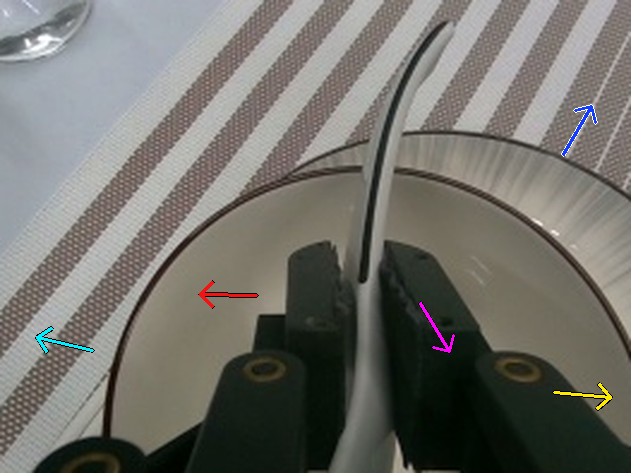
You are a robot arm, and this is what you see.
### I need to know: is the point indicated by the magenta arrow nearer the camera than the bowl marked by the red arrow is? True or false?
True.

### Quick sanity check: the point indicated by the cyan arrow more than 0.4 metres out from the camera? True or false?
False.

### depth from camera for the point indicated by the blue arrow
In camera coordinates, the point indicated by the blue arrow has a depth of 0.223 metres.

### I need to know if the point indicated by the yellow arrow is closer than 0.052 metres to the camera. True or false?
False.

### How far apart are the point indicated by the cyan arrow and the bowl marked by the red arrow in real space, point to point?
The segment joining the point indicated by the cyan arrow and the bowl marked by the red arrow has a length of 0.092 metres.

